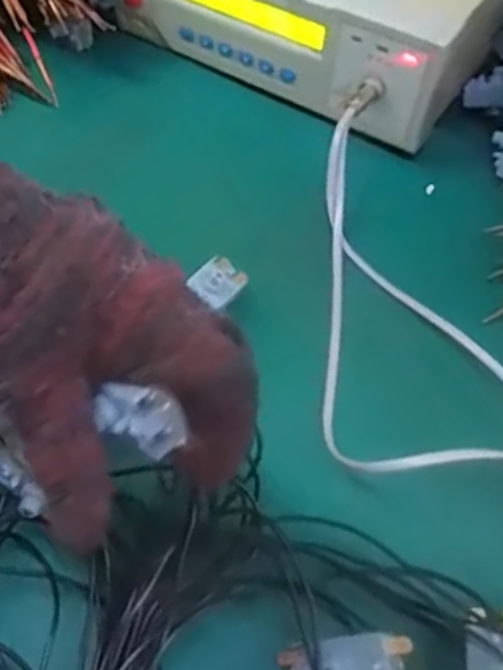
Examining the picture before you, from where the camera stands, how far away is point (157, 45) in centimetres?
65.6

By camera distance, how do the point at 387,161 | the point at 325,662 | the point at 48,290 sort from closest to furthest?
the point at 48,290 → the point at 325,662 → the point at 387,161

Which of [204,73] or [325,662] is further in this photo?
[204,73]

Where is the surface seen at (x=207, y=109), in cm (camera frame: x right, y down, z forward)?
(-3.7, -18.8, 61.8)

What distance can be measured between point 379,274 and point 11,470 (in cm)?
30.0

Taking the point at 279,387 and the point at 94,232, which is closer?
the point at 94,232

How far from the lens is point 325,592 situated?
0.394 metres

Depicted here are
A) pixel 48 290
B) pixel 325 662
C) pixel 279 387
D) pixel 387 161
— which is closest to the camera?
pixel 48 290

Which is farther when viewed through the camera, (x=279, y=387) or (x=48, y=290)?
(x=279, y=387)

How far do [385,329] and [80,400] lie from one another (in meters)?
0.318

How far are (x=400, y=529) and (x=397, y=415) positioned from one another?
75 mm

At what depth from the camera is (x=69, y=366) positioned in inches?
9.80

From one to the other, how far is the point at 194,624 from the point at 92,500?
0.167 meters

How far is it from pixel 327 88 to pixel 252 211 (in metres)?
0.113

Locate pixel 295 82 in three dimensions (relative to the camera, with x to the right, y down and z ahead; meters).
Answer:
(0.034, -0.203, 0.602)

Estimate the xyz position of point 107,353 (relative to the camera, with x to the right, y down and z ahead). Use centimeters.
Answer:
(-4.9, 0.6, 25.2)

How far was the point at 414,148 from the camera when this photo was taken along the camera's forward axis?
0.589 m

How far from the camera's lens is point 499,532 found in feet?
1.496

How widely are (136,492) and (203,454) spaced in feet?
0.449

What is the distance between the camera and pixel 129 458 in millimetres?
365

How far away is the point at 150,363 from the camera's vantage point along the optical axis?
0.250 m

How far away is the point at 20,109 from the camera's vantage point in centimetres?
60.9

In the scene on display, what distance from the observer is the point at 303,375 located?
52.2 centimetres
